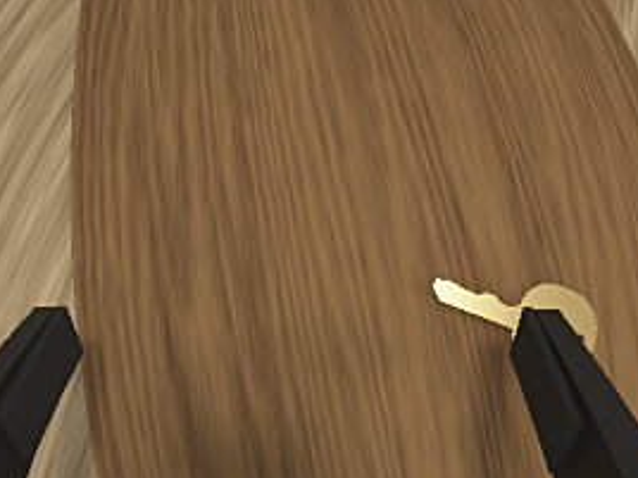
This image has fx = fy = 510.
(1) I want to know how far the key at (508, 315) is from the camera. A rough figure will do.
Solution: approximately 13 cm
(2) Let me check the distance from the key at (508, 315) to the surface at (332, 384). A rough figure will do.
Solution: approximately 5 cm
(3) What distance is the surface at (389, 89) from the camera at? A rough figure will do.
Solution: approximately 16 cm
